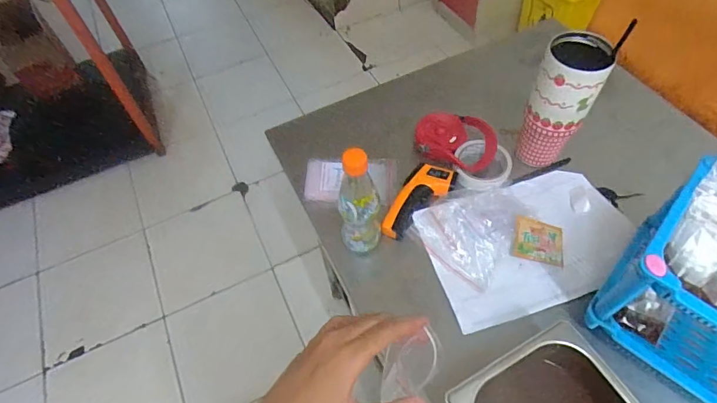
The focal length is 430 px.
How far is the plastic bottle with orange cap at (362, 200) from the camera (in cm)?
59.8
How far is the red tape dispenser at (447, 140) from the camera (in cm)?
76.9
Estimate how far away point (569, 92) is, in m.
0.625
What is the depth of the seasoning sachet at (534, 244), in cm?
66.3
